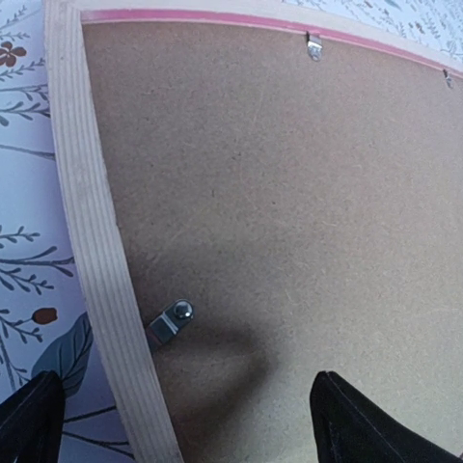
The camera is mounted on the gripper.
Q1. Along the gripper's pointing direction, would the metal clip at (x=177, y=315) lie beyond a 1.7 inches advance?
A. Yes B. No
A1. B

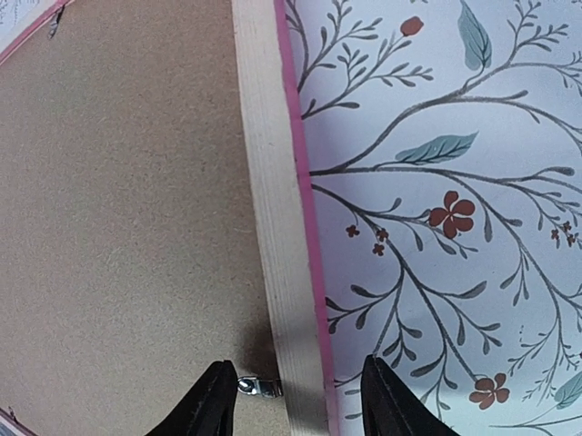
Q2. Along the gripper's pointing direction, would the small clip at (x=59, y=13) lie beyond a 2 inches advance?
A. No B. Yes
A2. B

